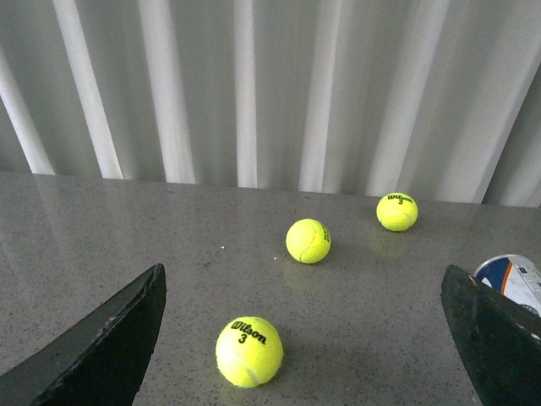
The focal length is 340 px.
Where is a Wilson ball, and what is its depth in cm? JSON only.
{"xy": [249, 350], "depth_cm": 31.9}
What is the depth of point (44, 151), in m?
0.716
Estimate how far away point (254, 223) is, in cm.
60.5
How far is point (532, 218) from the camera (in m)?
0.677
